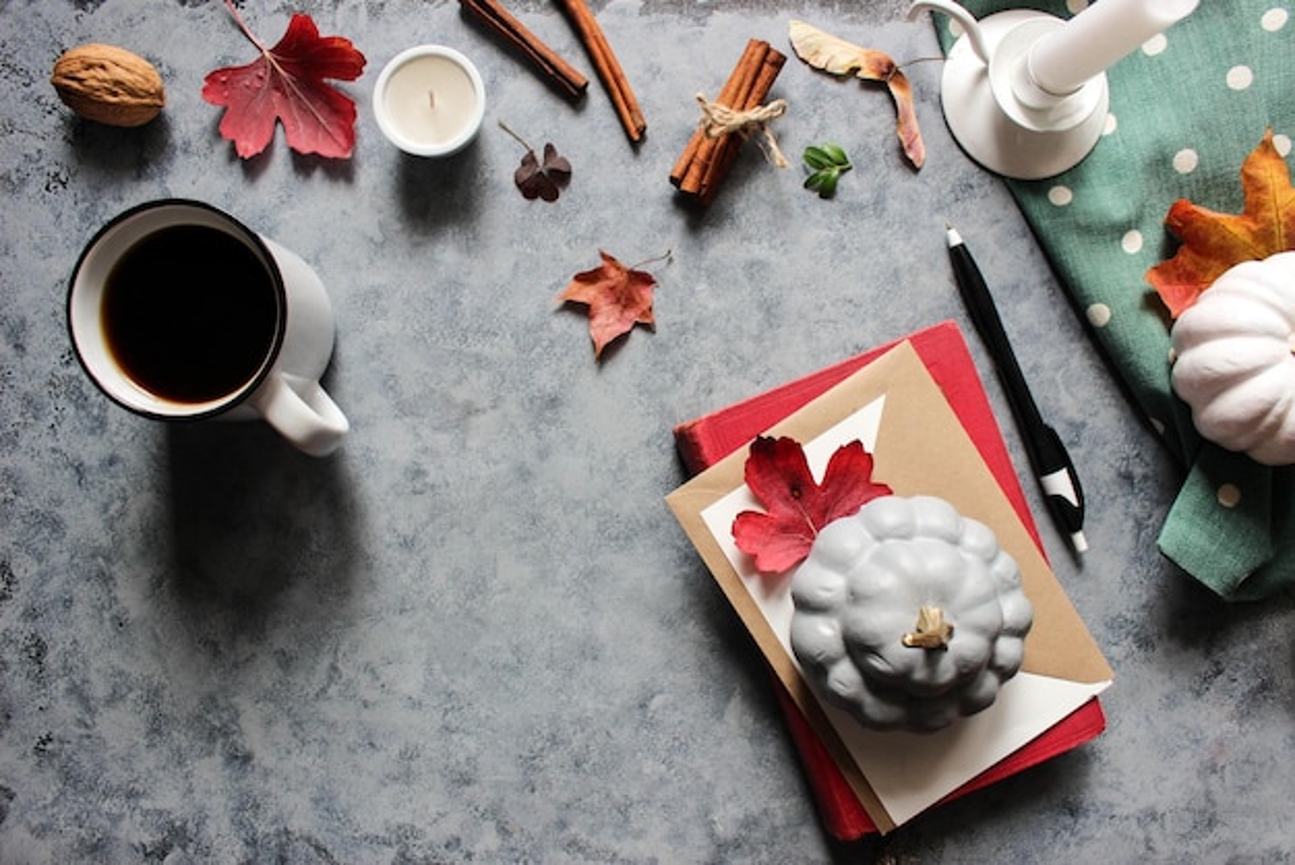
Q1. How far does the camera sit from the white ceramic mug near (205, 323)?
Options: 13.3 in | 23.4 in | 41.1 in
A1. 23.4 in

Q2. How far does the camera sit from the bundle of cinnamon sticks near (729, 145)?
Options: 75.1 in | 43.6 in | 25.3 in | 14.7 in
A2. 25.3 in

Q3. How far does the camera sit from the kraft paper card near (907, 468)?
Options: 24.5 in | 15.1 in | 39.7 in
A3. 24.5 in

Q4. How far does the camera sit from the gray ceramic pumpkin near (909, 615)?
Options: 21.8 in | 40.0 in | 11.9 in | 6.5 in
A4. 21.8 in

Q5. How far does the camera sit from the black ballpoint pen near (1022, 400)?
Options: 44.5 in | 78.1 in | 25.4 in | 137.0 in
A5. 25.4 in

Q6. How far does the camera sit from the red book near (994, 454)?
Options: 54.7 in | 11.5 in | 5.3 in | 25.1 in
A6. 25.1 in

